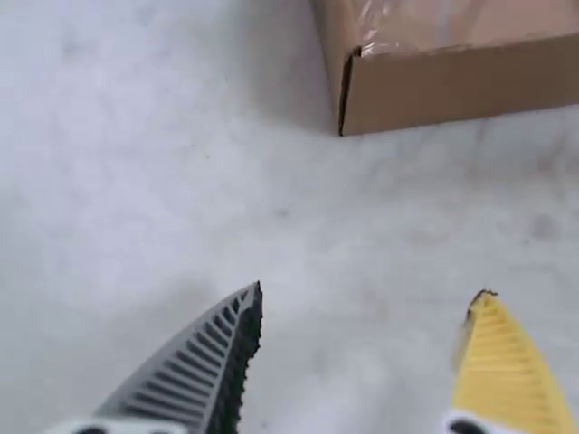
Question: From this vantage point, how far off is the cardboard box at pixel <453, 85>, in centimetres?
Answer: Relative to the camera, the cardboard box at pixel <453, 85> sits at a depth of 14.2 centimetres.

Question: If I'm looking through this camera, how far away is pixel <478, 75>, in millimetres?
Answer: Relative to the camera, pixel <478, 75> sits at a depth of 138 millimetres.

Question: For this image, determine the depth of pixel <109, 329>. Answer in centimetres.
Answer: Pixel <109, 329> appears at a camera distance of 15.1 centimetres.

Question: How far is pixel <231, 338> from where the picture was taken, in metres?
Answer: The z-distance from the camera to pixel <231, 338> is 0.099 metres.

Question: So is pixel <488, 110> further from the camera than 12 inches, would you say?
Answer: No

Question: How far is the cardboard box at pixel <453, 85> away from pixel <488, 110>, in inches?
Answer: The Euclidean distance from the cardboard box at pixel <453, 85> to pixel <488, 110> measures 1.1 inches.

